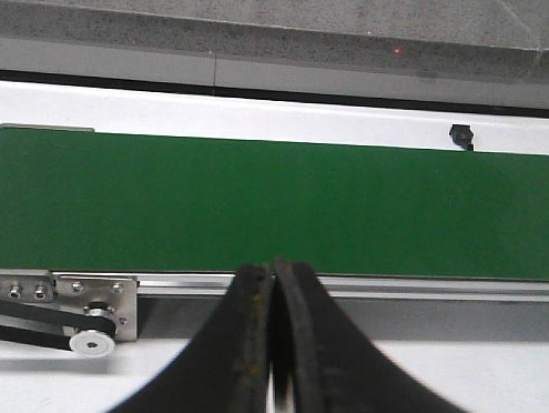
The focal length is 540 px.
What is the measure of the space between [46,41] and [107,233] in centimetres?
32.8

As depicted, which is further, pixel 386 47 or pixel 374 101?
pixel 374 101

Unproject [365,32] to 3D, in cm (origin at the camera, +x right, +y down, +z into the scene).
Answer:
(10.1, -19.4, 59.8)

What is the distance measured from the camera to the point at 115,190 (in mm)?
404

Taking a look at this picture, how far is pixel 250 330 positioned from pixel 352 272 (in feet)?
0.95

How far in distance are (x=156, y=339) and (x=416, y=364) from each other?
0.19 m

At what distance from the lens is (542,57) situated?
0.62 m

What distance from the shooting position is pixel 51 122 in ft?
1.86

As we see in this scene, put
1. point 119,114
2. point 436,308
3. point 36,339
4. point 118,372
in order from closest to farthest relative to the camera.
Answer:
1. point 36,339
2. point 118,372
3. point 436,308
4. point 119,114

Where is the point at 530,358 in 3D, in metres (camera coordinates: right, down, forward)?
(0.193, 0.114, 0.423)

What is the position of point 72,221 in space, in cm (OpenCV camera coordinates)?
(-13.9, 1.0, 37.6)

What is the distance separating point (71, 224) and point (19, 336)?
3.02 inches

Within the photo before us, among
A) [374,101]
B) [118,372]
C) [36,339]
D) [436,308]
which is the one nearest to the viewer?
[36,339]

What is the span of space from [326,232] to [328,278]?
0.04m

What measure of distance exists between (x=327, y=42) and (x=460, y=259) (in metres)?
0.31

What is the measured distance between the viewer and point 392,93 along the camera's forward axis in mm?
660

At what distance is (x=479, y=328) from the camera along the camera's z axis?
1.437 feet

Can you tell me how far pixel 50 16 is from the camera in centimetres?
56.8

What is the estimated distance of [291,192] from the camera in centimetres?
42.5

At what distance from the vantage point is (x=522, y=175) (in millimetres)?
474

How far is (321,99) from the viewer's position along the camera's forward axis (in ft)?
2.16

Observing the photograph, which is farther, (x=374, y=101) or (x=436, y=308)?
(x=374, y=101)

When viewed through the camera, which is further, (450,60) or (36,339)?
(450,60)
